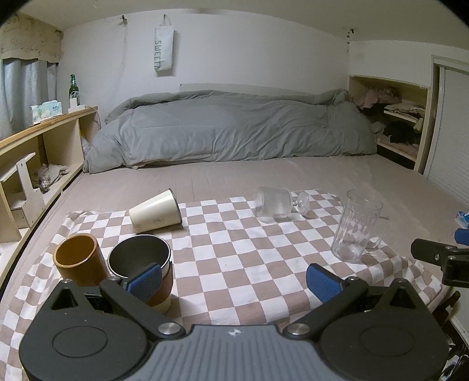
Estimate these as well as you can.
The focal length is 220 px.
<question>Give me the signed offset of the green bottle from the camera along each of the axes x right, y down, z forward, in inches.</question>
<answer>(-40.9, -31.8, 37.4)</answer>
